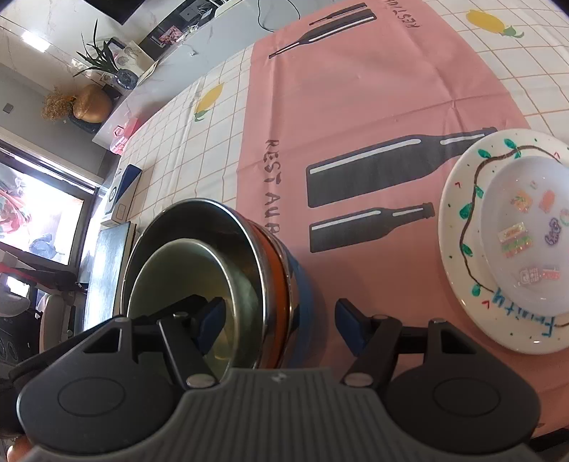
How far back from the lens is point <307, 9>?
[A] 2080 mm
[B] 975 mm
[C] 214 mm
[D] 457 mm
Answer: [B] 975 mm
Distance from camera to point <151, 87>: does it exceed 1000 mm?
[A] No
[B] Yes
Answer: [B] Yes
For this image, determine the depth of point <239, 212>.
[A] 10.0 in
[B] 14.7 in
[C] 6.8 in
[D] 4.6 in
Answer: [A] 10.0 in
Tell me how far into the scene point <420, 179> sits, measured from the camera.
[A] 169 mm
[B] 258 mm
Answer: [A] 169 mm
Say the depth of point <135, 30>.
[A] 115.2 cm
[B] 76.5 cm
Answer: [A] 115.2 cm
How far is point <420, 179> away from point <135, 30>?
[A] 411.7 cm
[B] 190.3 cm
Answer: [B] 190.3 cm
